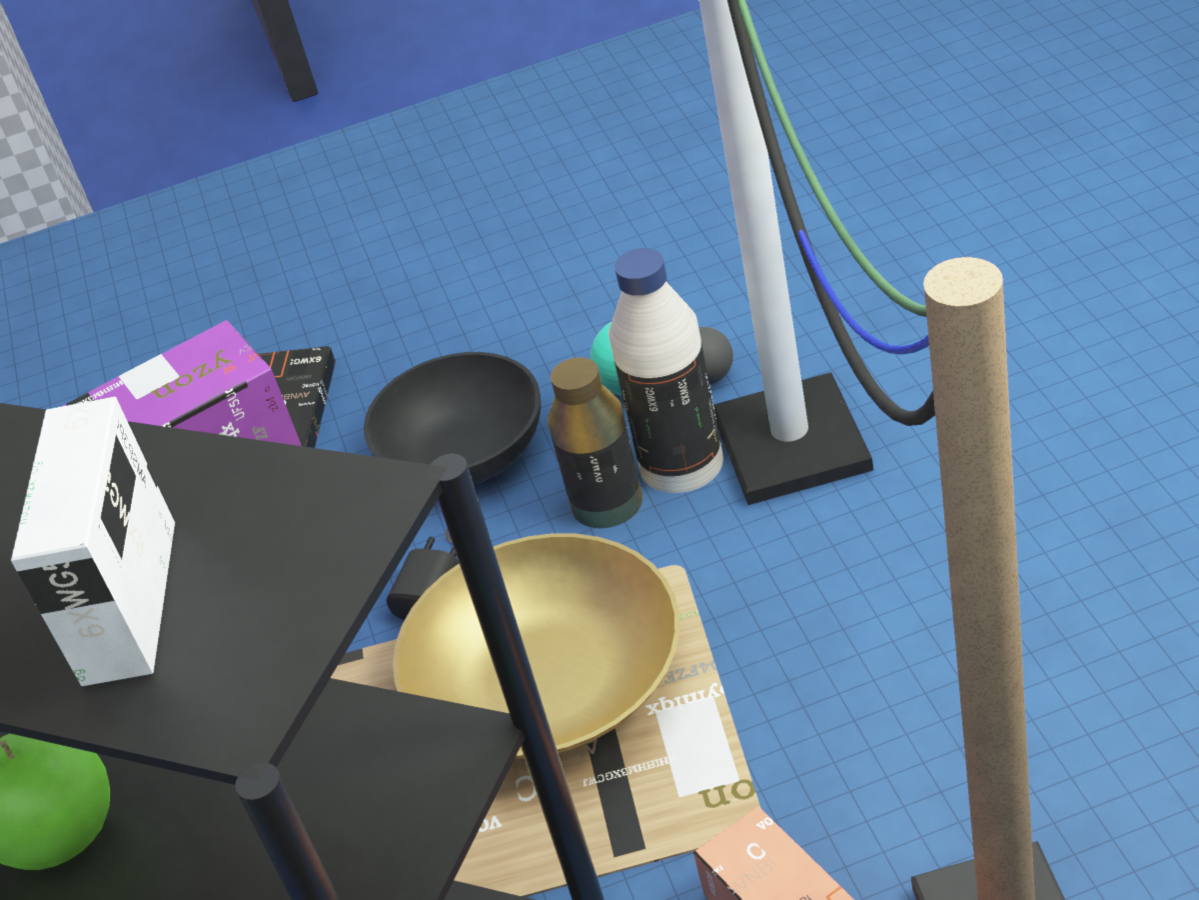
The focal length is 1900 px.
Euclidean the bottle near (662, 377)–point (103, 159) ... 7.3 feet.
the bottle near (662, 377)/point (103, 159) farther from lens ... Point (103, 159).
estimated depth of the bowl near (457, 412) ... 4.3 feet.
distant one of point (284, 138), point (928, 430) ... Point (284, 138).
Euclidean the bowl near (457, 412)–point (422, 753) ... 1.5 feet.
point (297, 93) camera distance ... 10.4 feet.
